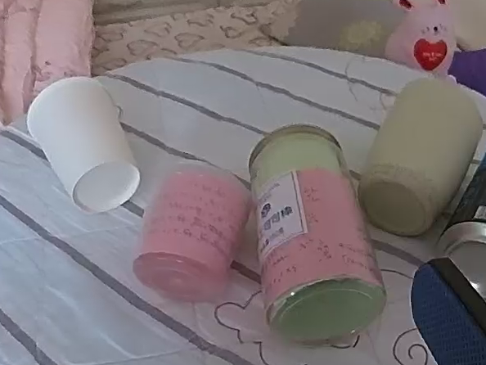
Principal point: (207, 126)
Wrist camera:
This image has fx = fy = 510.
How many cm is the pink label from the camera along each axis? The axes are x right, y down, z forward; give signed x, y, z. Answer: 6.0, 6.2, 25.4
